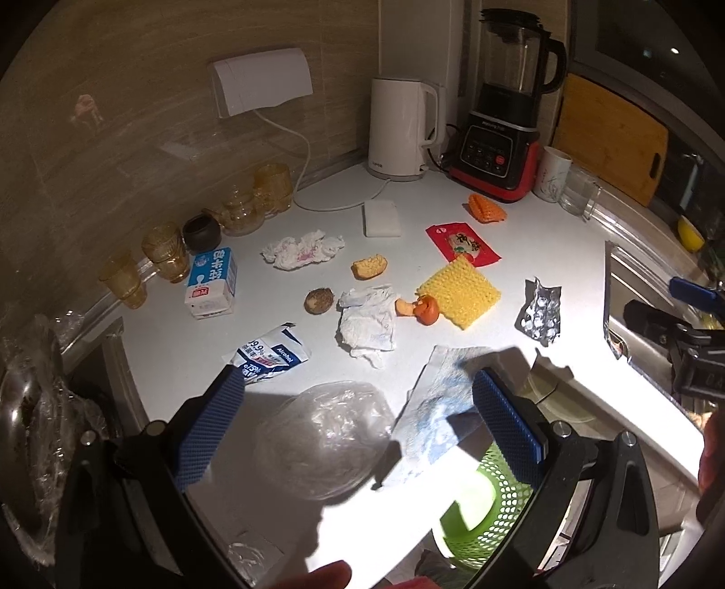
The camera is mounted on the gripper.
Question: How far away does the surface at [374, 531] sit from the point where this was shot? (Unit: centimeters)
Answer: 19.3 cm

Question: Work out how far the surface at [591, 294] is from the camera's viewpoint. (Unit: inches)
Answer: 14.9 in

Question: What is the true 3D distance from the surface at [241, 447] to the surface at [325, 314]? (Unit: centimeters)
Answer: 20.1 cm

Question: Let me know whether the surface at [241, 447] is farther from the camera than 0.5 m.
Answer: No

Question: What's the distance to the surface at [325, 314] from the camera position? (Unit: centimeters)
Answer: 36.9 cm

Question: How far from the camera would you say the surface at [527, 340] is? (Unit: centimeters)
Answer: 32.9 cm

